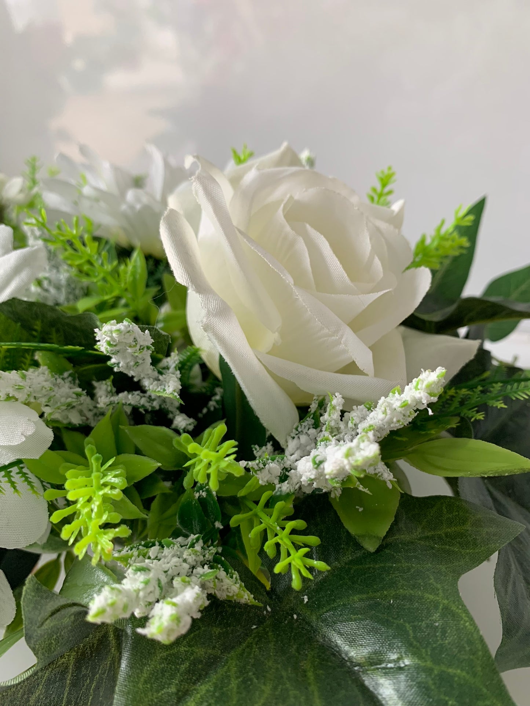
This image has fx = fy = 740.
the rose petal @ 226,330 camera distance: 20.7 cm
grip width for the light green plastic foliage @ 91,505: 2.9 cm
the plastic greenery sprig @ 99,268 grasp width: 3.0 cm
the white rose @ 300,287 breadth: 7.2 cm
